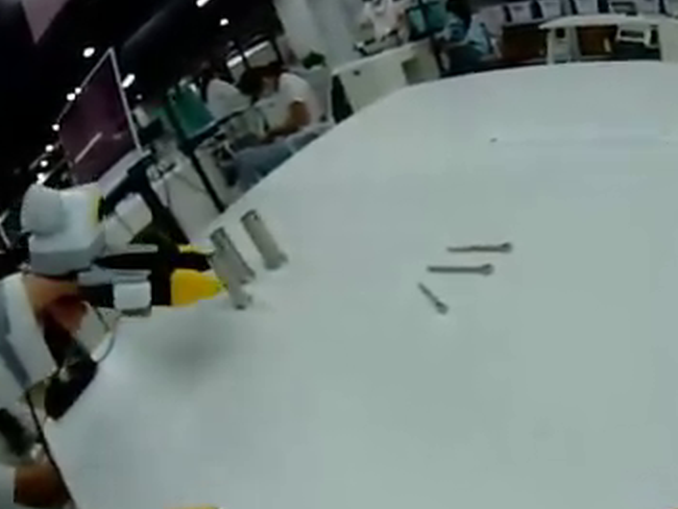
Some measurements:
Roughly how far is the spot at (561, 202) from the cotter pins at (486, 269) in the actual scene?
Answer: They're about 10.7cm apart.
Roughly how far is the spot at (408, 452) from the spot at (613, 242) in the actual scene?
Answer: They're about 20.4cm apart.
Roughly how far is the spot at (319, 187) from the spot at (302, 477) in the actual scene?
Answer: They're about 45.6cm apart.
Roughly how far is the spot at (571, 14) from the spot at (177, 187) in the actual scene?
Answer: They're about 457.4cm apart.
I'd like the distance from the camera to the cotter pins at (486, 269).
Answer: 27.6cm or so.
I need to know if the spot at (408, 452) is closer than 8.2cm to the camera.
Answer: No
